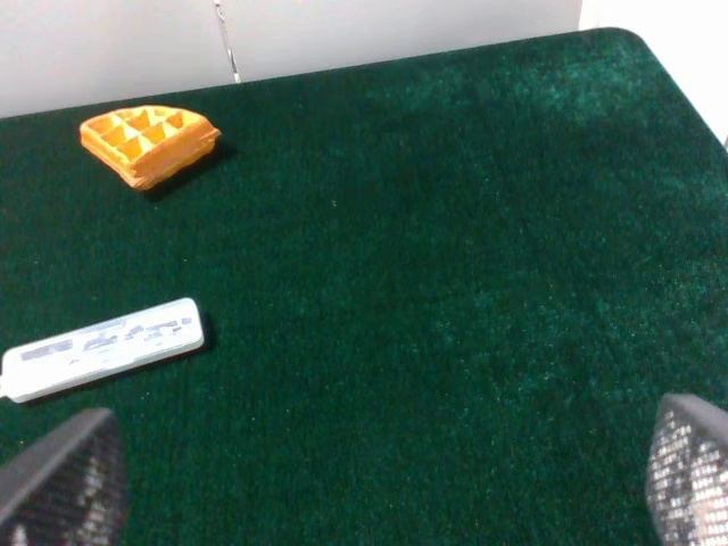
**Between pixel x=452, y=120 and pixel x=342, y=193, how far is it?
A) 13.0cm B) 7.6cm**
A

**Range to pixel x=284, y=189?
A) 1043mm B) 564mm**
B

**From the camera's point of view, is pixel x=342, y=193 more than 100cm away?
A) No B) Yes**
A

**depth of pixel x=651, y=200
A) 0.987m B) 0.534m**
B

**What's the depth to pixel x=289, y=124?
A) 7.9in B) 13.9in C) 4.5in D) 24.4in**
D

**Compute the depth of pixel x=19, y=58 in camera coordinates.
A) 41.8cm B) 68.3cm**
B

